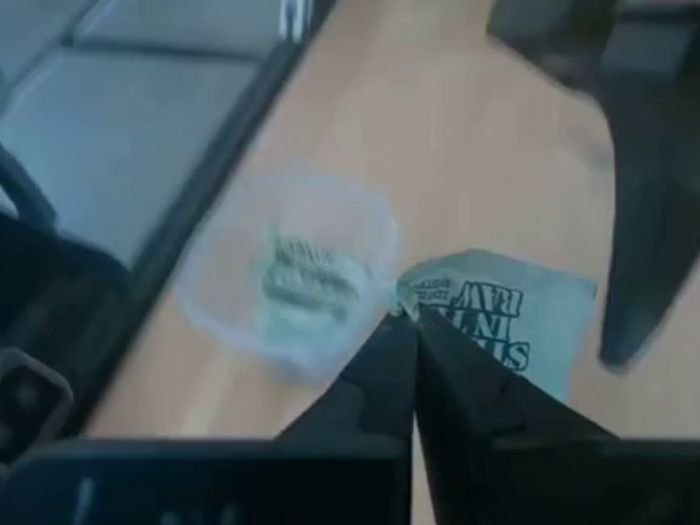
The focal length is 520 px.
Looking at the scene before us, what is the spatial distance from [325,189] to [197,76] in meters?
1.639

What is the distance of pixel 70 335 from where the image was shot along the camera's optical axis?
10.22 inches

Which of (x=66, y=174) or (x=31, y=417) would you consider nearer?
(x=31, y=417)

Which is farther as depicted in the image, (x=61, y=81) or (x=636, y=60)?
(x=61, y=81)

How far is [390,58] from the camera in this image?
379mm

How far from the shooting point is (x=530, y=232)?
0.902 feet

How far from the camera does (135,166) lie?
60.92 inches

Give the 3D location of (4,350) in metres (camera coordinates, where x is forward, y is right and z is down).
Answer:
(0.221, -0.146, 0.037)

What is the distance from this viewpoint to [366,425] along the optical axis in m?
0.062

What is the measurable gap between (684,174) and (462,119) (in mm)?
210

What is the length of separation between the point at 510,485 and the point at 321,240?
0.246 meters

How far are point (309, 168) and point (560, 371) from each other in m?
0.242

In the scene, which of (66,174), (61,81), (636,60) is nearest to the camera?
(636,60)

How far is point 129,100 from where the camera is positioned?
1745 mm

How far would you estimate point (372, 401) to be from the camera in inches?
2.68

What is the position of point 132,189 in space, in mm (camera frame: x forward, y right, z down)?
(1495, -621, -210)

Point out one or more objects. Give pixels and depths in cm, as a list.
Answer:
- Stevia sachet (491, 311): 11.5 cm

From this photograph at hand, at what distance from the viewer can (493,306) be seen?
0.377 feet
